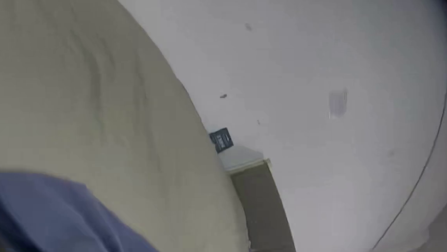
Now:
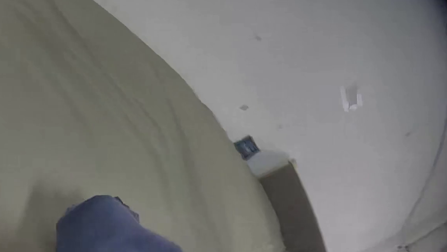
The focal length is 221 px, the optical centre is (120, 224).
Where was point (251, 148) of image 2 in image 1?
[225, 142]
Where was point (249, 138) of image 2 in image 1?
[224, 130]
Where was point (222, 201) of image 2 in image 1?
[178, 159]
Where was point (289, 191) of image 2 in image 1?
[260, 190]
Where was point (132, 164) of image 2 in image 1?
[46, 53]
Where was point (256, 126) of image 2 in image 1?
[233, 118]
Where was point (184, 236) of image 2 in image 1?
[104, 153]
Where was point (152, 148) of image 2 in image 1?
[84, 58]
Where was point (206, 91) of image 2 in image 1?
[183, 72]
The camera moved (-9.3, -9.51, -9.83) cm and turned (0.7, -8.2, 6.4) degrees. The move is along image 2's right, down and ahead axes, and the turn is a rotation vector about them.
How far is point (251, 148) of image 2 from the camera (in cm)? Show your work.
Same point in image 1: (225, 142)
Lens distortion: too large to triangulate
Estimated depth: about 131.2 cm
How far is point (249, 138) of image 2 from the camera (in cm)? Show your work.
Same point in image 1: (224, 130)
Lens distortion: too large to triangulate
Estimated depth: about 124.2 cm
